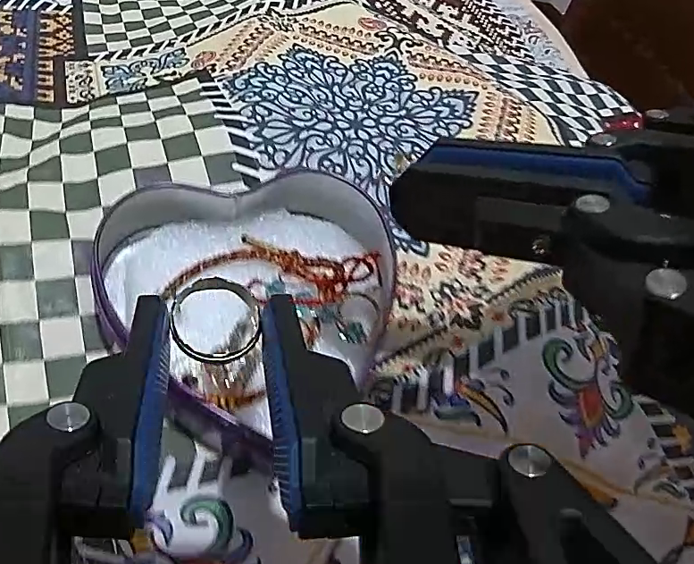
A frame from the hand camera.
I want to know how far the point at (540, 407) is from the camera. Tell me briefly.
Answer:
The point at (540, 407) lies at roughly 17.5 centimeters from the camera.
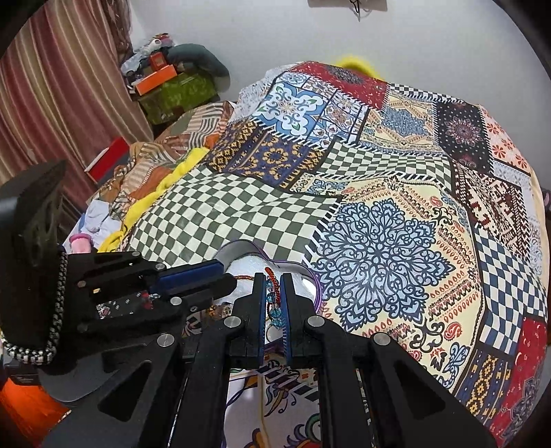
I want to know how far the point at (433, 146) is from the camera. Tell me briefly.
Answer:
The point at (433, 146) lies at roughly 27.6 centimeters from the camera.
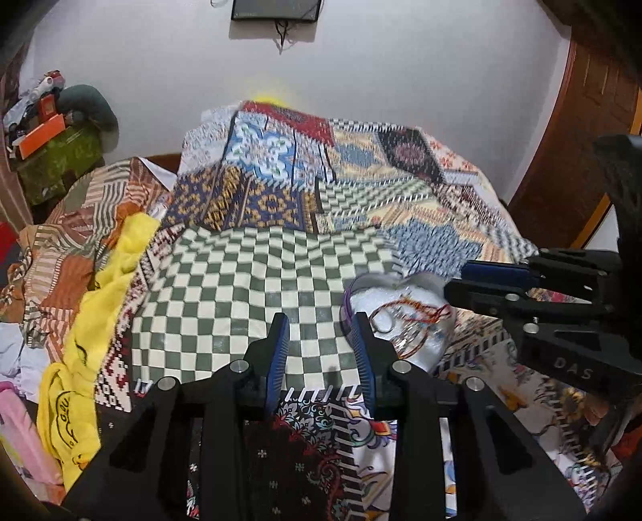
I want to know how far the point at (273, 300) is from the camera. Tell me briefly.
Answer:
The point at (273, 300) lies at roughly 21.4 centimeters from the camera.
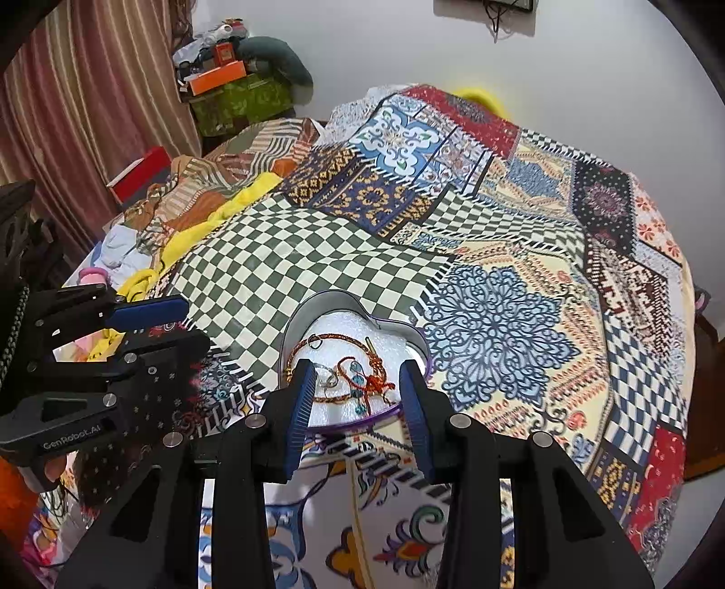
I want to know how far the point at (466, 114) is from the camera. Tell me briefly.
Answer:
The point at (466, 114) lies at roughly 45.0 centimeters from the camera.
